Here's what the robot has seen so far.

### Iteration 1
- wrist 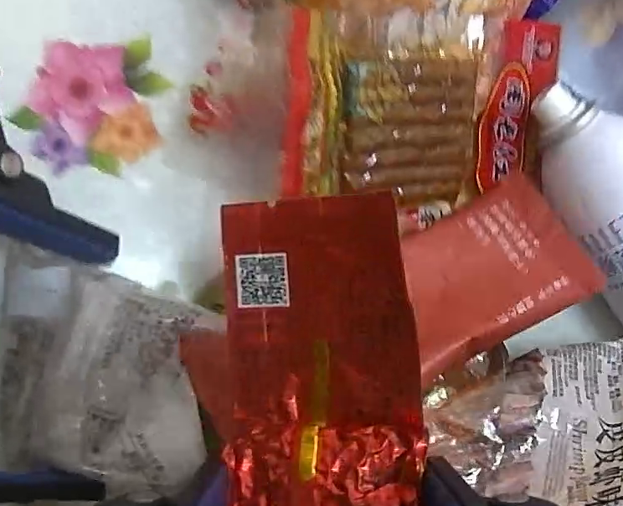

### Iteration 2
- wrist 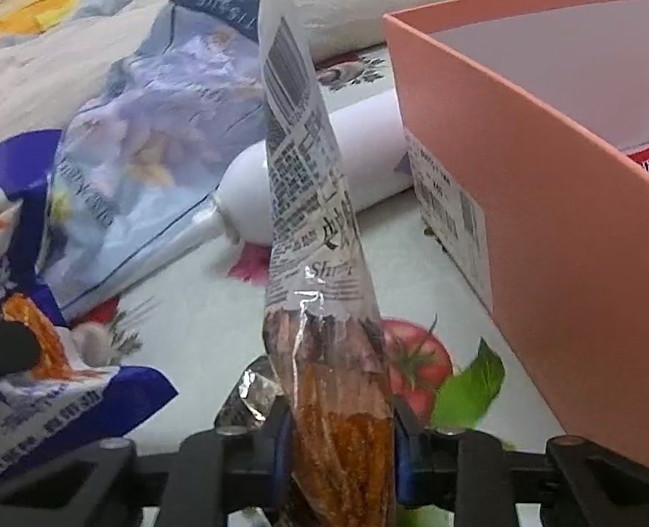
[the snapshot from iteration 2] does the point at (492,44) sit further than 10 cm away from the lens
Yep.
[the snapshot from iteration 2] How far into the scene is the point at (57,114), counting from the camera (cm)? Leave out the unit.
44.5
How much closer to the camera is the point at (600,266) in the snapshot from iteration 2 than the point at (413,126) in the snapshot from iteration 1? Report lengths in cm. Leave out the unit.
9.2
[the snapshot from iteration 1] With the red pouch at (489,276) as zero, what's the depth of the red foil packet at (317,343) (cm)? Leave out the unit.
-8.0
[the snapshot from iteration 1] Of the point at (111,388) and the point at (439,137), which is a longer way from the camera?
point at (439,137)
